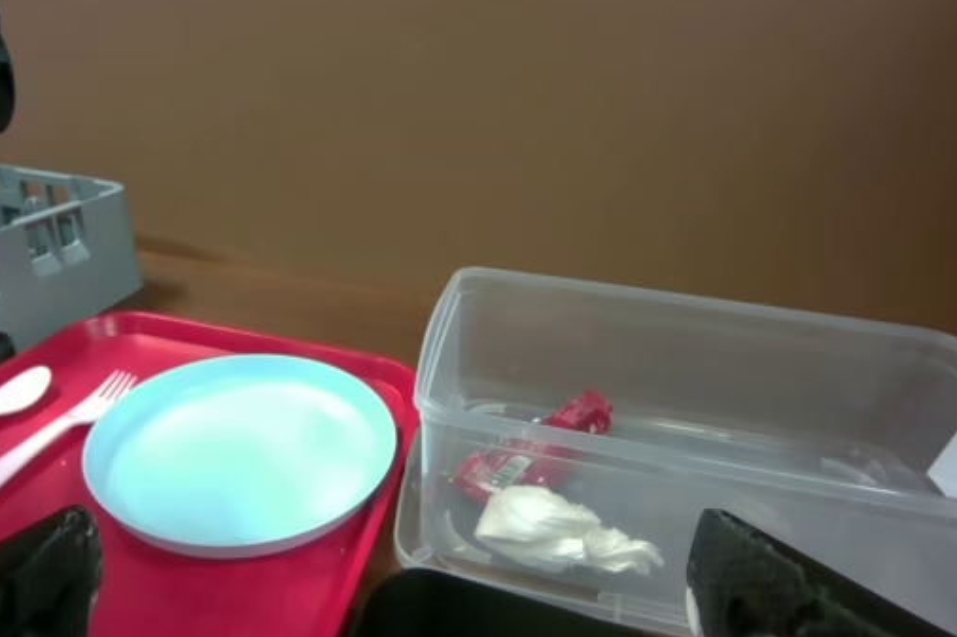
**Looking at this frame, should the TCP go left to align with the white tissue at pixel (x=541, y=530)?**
no

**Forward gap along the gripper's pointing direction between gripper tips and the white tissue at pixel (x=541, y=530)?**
15.3 centimetres

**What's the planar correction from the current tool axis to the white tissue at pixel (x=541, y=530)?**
7.0 centimetres to the right, 14.7 centimetres down

